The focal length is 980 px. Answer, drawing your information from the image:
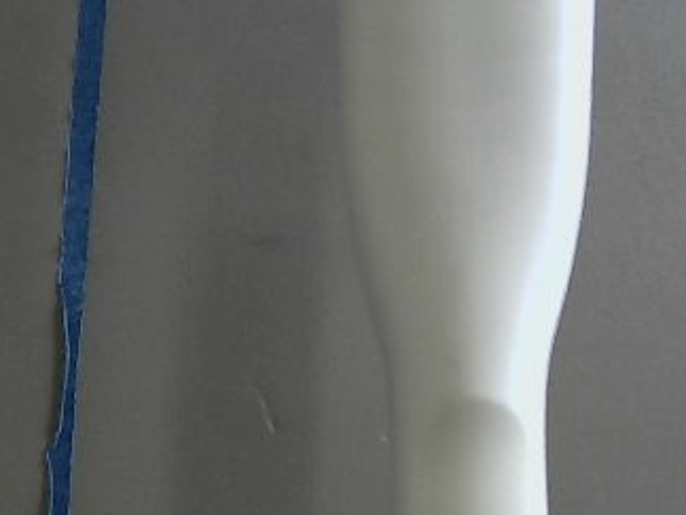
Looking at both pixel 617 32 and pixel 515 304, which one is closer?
pixel 515 304

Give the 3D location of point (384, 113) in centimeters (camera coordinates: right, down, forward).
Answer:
(0.6, -2.1, 14.0)

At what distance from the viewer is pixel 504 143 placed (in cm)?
13.6

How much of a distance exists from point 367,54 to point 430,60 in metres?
0.010

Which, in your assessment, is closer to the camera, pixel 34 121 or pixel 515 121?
pixel 515 121

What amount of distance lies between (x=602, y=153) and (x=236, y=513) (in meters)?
0.201

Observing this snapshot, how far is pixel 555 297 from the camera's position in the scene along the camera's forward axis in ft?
0.466

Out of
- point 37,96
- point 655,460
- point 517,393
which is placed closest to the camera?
point 517,393

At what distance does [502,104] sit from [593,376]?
275 millimetres

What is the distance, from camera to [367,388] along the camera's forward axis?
0.383 metres

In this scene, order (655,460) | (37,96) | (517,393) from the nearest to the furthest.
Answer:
(517,393)
(37,96)
(655,460)

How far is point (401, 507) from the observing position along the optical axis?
0.135m

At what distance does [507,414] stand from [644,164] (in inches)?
10.92

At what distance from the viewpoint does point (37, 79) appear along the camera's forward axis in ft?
1.194

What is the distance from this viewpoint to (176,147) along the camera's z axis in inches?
14.57

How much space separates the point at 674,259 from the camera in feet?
1.277

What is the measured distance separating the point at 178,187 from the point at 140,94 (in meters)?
0.037

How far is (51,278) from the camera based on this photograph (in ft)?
1.214

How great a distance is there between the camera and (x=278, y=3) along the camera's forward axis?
1.210 ft

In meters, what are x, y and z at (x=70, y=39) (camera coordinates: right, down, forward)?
(-0.100, -0.080, 0.364)

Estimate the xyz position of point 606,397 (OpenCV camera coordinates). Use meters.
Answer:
(0.107, 0.056, 0.391)

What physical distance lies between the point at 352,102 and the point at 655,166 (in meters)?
0.272

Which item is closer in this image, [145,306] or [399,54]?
[399,54]
